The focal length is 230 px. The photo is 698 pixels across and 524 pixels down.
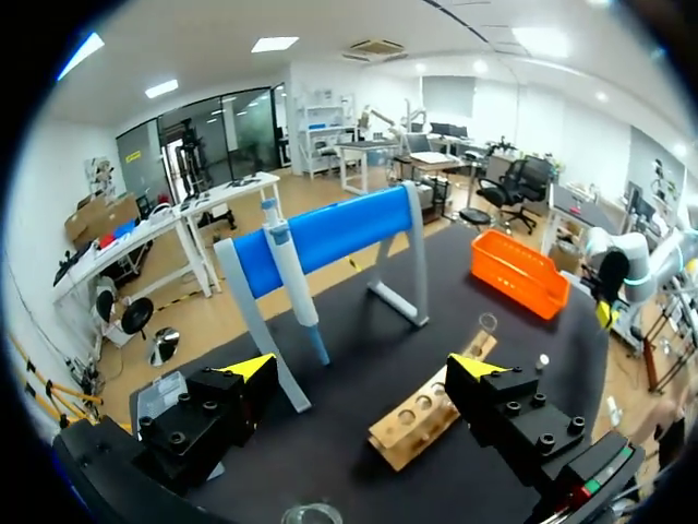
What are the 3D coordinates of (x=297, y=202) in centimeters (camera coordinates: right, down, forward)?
(-92.0, -102.6, 316.2)

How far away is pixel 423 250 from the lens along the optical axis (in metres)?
0.387

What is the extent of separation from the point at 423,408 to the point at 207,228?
3411 millimetres

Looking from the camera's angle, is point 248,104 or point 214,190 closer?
point 214,190

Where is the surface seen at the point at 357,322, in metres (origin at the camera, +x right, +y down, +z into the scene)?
(-0.007, 0.102, 0.474)

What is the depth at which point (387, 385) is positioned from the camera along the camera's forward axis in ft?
1.182

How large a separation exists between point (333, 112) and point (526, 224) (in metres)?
4.097

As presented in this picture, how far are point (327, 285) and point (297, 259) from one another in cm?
151.7

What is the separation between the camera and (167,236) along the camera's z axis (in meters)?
2.668

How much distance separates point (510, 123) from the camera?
3416 millimetres

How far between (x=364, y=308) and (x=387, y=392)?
0.201m

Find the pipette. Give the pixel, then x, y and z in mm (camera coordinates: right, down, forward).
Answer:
(292, 273), at (-69, 0, 230)

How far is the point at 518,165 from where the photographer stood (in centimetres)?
206.0

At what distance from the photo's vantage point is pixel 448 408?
272 millimetres

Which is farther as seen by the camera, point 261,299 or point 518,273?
point 261,299

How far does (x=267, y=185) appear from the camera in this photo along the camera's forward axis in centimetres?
150.3

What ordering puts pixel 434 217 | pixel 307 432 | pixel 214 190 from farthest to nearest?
1. pixel 434 217
2. pixel 214 190
3. pixel 307 432

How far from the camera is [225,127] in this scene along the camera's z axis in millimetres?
3848
